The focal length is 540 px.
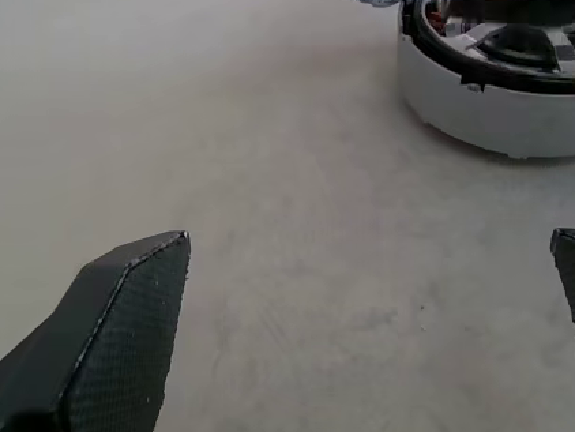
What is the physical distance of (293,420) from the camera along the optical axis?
0.106 metres

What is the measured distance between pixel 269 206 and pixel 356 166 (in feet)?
0.093

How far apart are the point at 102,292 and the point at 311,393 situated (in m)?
0.056

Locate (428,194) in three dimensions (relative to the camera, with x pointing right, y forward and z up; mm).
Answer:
(38, 146, 6)

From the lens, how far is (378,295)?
127 millimetres

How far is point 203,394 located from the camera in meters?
0.109

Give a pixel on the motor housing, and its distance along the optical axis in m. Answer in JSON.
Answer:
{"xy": [515, 119], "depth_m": 0.142}

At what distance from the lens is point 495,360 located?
111 mm

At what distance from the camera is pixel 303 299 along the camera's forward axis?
0.420ft

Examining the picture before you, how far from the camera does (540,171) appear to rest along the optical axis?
0.485 feet

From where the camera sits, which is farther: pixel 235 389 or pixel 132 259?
pixel 235 389

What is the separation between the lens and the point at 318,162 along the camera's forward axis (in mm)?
158

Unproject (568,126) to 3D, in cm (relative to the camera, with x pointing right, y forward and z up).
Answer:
(7.5, 14.1, 2.4)

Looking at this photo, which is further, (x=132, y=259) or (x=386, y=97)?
(x=386, y=97)

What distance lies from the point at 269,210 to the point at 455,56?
67 millimetres

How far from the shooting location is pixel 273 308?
0.415ft

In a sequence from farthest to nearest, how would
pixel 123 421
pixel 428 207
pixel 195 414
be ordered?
pixel 428 207
pixel 195 414
pixel 123 421

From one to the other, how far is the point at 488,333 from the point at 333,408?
0.123ft
